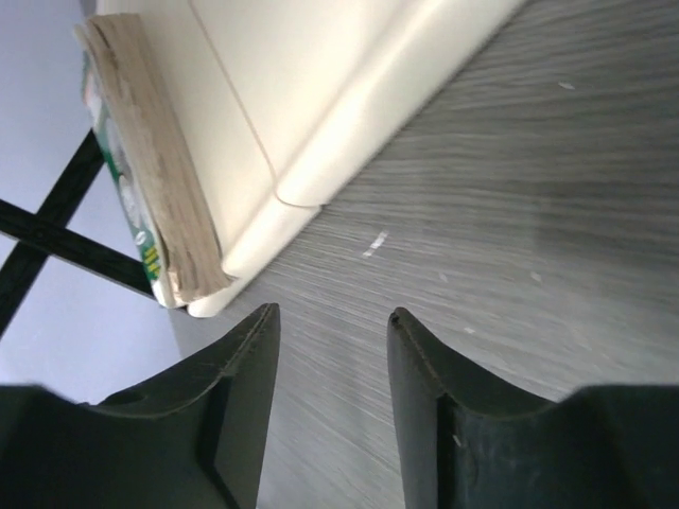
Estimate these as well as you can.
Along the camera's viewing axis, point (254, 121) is 9 inches out.
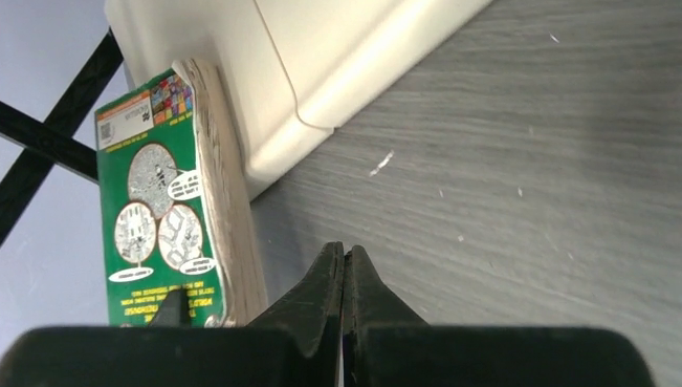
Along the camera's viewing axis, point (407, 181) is 10 inches out.
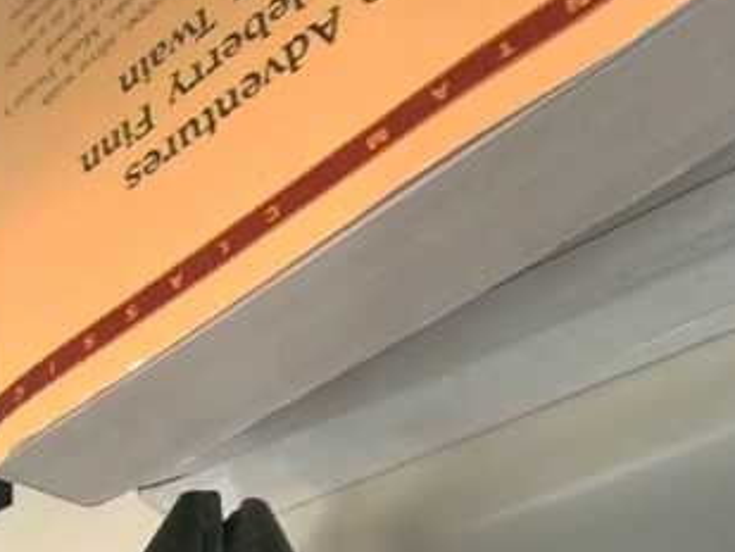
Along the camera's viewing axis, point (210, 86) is 5 inches out.
